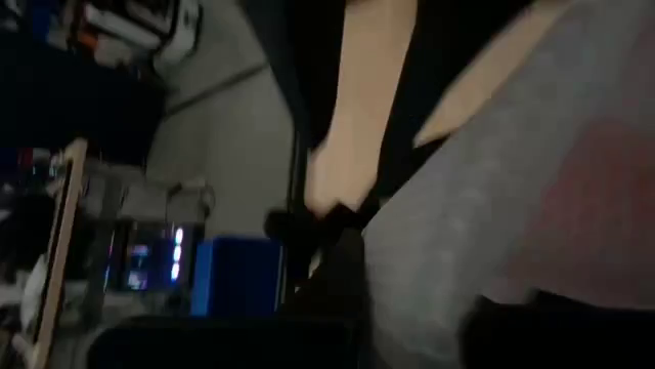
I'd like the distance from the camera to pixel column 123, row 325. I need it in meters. about 0.03 m
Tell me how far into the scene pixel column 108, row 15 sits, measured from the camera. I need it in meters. about 2.75 m
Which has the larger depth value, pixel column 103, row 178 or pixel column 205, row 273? pixel column 103, row 178
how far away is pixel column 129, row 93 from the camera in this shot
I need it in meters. about 2.99 m
